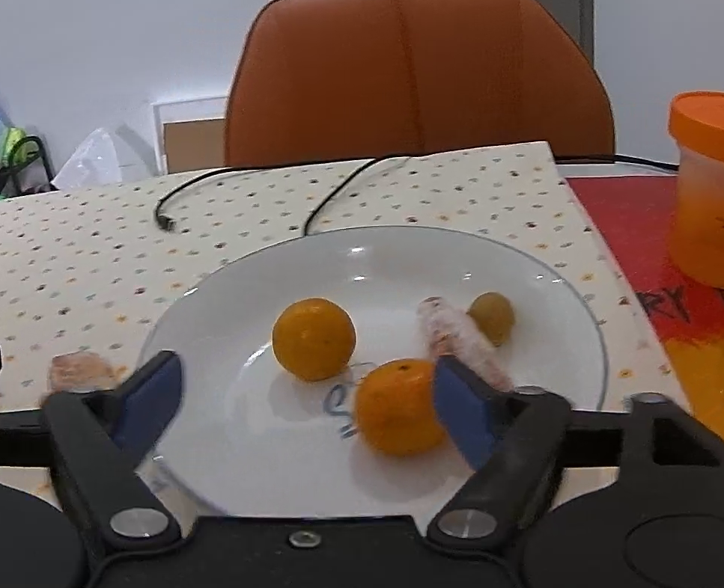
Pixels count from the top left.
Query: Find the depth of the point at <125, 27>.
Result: The estimated depth of the point at <125, 27> from the camera is 151.1 centimetres.
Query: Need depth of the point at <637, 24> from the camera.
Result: The point at <637, 24> has a depth from the camera of 118.4 centimetres.
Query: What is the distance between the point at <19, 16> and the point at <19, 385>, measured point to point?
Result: The real-world distance between the point at <19, 16> and the point at <19, 385> is approximately 180.6 centimetres.
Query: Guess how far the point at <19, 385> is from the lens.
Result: The point at <19, 385> appears at a camera distance of 28.2 centimetres.
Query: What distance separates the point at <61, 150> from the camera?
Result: From the lens, the point at <61, 150> is about 174.1 centimetres away.
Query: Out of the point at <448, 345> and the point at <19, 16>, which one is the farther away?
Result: Checking the point at <448, 345> against the point at <19, 16>, the farther from the camera turns out to be the point at <19, 16>.
